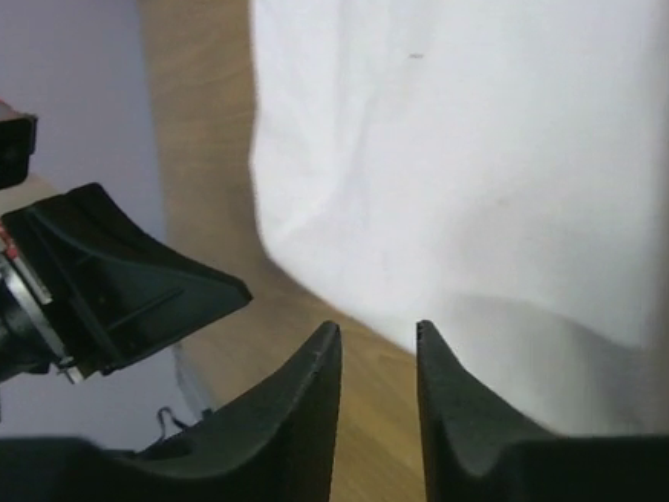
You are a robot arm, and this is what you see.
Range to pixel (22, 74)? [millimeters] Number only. 742
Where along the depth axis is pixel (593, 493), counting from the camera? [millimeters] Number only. 31
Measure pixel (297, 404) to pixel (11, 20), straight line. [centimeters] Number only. 78.8
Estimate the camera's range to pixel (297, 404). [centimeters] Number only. 9.3
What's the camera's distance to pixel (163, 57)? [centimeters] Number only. 62.6
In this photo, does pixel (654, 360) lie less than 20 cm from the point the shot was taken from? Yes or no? yes
